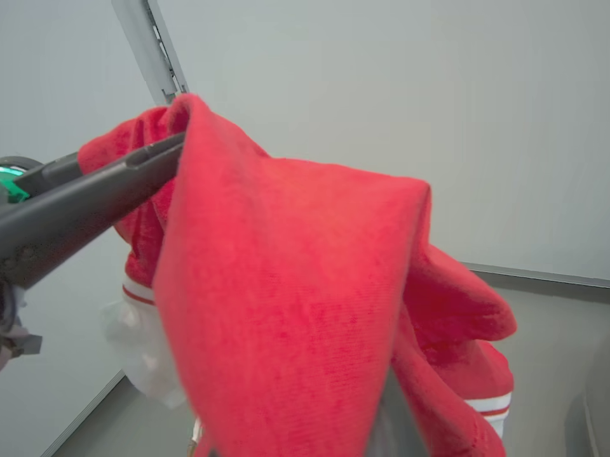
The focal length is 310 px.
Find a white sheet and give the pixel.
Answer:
(138,343)

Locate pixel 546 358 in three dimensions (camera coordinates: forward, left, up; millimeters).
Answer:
(534, -425, -229)

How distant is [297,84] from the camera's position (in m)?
0.59

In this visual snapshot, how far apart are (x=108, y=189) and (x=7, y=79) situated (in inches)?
19.27

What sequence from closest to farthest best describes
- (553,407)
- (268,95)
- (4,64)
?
(4,64) < (553,407) < (268,95)

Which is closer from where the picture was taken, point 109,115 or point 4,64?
point 4,64

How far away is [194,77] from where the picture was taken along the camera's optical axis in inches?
26.95

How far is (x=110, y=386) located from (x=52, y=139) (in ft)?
1.53

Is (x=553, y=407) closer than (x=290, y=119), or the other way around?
(x=553, y=407)

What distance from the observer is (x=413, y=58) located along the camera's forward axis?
487 millimetres

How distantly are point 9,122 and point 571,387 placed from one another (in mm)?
940

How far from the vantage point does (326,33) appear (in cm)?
51.9

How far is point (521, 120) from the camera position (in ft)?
1.54

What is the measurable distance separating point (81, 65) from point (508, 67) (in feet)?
2.17

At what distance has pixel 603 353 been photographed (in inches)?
13.57

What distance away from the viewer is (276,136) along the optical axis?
2.243 ft

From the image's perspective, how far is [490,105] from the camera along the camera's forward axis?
0.48m

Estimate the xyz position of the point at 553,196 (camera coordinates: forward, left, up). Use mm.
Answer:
(509, -416, 54)
